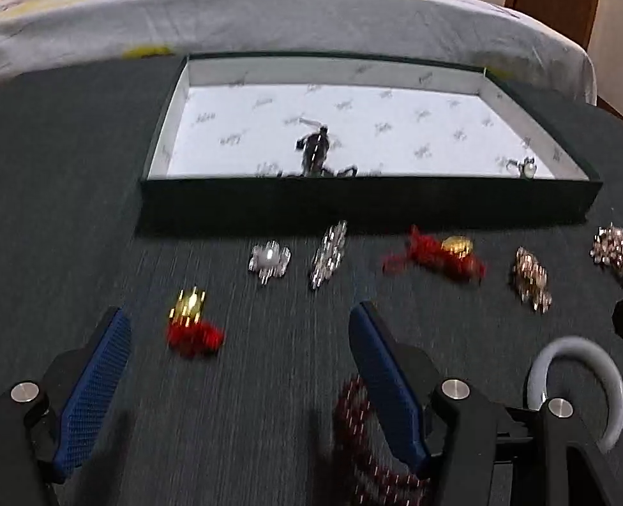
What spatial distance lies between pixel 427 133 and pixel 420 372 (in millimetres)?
275

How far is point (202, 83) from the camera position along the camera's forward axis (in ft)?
1.133

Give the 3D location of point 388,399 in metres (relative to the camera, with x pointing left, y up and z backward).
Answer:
(-0.020, -0.036, -0.090)

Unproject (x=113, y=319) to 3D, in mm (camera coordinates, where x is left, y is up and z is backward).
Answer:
(55, -20, -100)

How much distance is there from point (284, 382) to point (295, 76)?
301 millimetres

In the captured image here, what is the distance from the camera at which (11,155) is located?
0.834 ft

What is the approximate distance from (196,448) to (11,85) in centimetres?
54.5

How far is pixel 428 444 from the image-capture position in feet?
0.230

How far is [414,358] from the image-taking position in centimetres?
9.4

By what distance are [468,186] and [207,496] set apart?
0.672 feet

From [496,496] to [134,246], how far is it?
0.721 feet

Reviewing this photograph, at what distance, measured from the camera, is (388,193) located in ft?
0.698

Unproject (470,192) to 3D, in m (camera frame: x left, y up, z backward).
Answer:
(-0.097, 0.034, -0.221)

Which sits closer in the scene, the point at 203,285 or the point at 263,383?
the point at 263,383

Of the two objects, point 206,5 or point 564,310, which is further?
point 206,5

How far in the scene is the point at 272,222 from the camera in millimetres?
218

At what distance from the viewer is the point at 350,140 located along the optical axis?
295 millimetres

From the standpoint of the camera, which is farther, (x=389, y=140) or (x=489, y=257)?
(x=389, y=140)

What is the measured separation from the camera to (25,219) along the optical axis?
20.4cm

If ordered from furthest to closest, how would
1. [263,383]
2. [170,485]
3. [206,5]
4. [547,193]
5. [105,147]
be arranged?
1. [206,5]
2. [105,147]
3. [547,193]
4. [263,383]
5. [170,485]

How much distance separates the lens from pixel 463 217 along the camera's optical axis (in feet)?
0.781

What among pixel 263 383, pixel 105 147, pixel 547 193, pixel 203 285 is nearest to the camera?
pixel 263 383

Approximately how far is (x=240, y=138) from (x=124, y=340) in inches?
8.29
